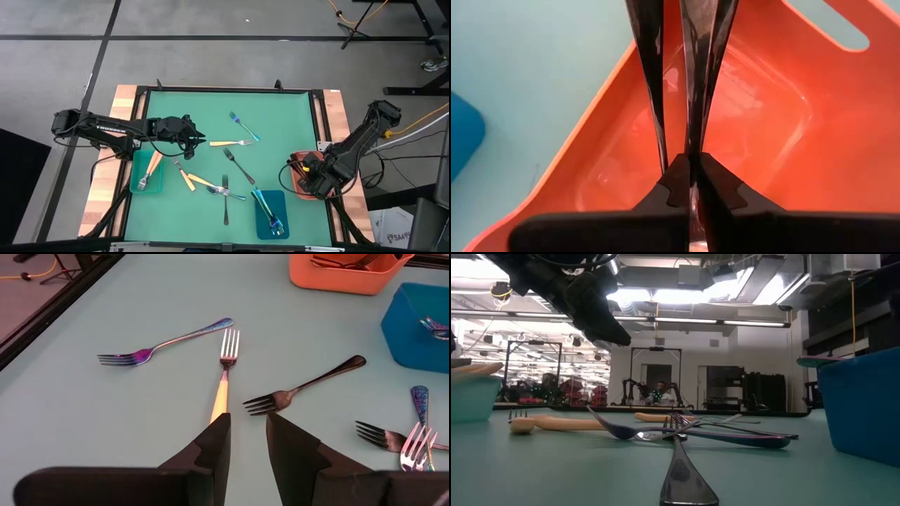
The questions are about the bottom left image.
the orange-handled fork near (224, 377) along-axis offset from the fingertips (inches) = 7.3
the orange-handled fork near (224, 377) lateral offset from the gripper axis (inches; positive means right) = -0.5
